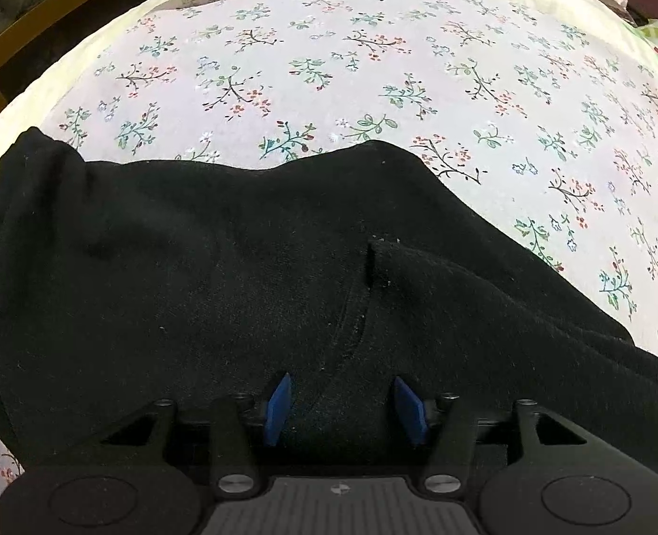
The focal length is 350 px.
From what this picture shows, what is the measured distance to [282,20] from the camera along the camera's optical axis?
27.4cm

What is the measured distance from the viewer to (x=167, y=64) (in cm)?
24.4

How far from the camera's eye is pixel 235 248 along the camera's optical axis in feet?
0.429

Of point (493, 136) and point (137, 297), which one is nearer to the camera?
point (137, 297)

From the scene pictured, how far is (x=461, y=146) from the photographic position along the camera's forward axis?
0.215 m

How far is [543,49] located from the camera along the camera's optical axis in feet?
0.918

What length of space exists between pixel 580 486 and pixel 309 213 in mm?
125

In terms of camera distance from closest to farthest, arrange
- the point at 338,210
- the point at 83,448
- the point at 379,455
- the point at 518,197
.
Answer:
the point at 83,448
the point at 379,455
the point at 338,210
the point at 518,197

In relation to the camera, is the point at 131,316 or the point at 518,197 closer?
the point at 131,316

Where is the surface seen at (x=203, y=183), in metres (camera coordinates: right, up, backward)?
(-0.055, 0.037, -0.142)

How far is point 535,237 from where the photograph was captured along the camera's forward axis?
190mm

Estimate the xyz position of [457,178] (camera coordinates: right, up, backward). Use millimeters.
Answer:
(80, 57, -204)

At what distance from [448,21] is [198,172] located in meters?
0.318

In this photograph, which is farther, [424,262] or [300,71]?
[300,71]

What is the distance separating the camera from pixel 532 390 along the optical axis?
0.105 metres

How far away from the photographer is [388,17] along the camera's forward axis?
28.2cm

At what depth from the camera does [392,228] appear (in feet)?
0.446

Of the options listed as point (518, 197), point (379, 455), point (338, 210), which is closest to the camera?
point (379, 455)

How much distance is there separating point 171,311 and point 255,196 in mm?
57

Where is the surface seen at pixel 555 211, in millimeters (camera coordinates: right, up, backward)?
(152, 40, -198)

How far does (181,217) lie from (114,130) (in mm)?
153

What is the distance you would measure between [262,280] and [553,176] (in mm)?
216

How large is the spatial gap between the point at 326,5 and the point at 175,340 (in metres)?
0.351
